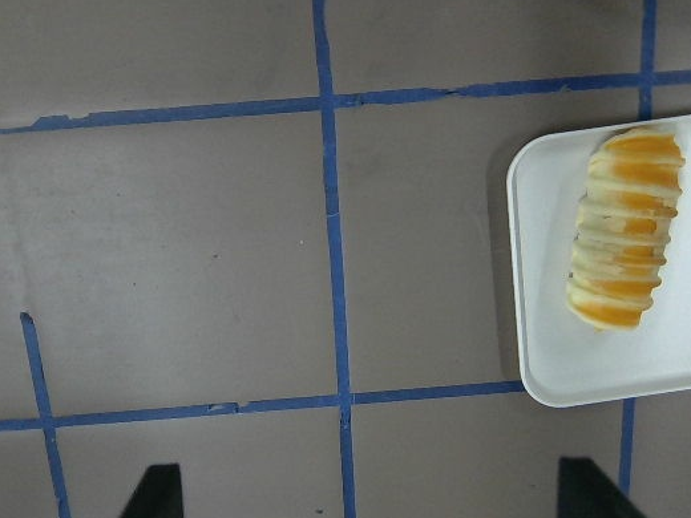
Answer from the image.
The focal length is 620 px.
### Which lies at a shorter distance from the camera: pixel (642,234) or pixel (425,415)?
pixel (642,234)

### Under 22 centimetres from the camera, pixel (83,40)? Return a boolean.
false

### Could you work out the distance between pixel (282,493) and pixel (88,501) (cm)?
16.3 centimetres

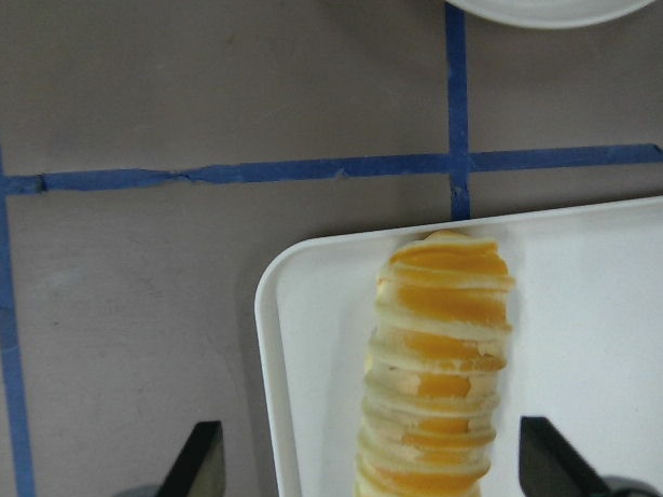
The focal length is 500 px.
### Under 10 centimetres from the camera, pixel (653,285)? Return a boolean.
false

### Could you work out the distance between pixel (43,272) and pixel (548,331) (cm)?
26.1 centimetres

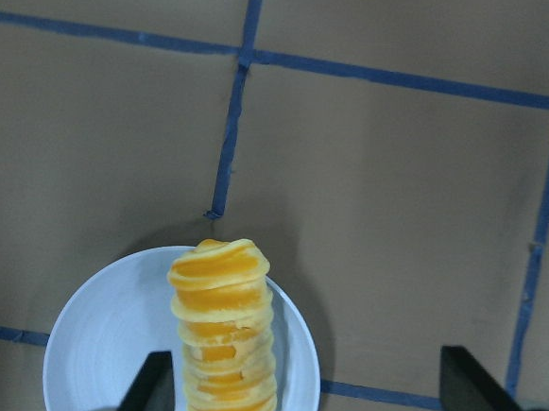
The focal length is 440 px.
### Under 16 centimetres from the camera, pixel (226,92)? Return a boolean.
false

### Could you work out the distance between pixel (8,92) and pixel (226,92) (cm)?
16.4 centimetres

